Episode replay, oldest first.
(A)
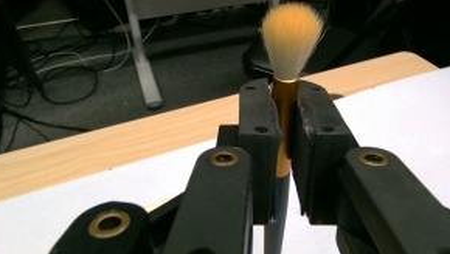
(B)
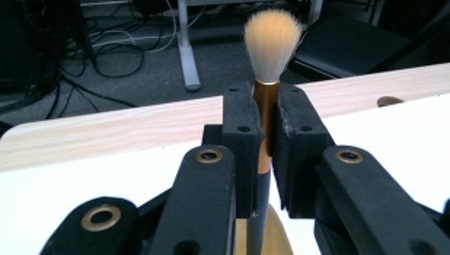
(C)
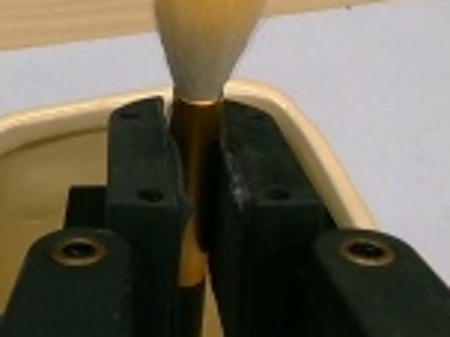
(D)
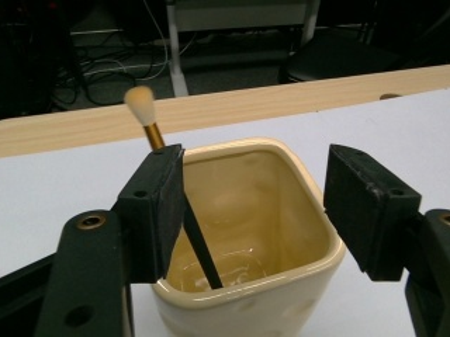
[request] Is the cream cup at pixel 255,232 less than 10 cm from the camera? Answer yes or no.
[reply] no
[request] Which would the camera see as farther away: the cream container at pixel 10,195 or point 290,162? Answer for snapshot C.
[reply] The cream container at pixel 10,195 is further.
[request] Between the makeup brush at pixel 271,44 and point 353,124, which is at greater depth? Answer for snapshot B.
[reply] Point 353,124 is more distant.
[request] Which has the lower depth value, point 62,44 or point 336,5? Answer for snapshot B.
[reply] Pretty sure it's point 62,44.
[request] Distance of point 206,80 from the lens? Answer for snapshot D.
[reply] Looks like 173.5 cm.
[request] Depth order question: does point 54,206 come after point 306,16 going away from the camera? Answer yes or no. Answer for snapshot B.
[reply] no
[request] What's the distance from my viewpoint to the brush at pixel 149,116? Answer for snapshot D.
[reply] 14.3 cm, roughly.
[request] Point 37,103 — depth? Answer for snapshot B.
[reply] 146.1 cm from the camera.
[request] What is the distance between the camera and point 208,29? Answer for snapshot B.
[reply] Around 196.8 cm.
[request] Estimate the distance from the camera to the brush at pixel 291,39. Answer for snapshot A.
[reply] Close to 8.9 cm.
